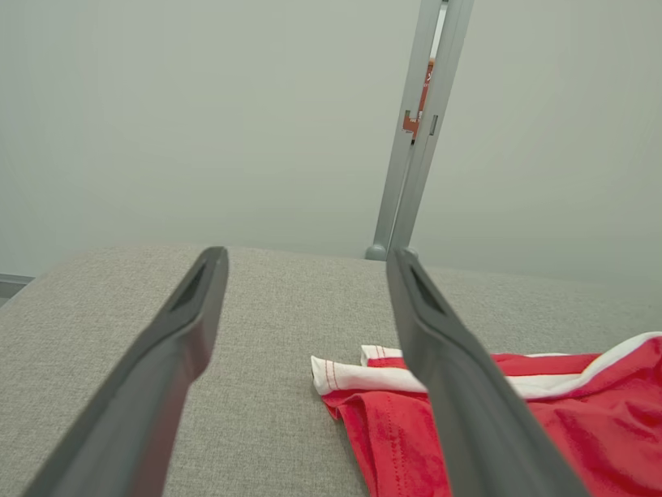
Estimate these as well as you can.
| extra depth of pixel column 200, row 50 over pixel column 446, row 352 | 0.551 meters |
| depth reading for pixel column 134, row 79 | 0.643 meters |
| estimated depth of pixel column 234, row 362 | 0.306 meters |
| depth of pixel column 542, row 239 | 0.816 meters |
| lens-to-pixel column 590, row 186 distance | 0.764 meters |
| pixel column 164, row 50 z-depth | 0.626 meters |
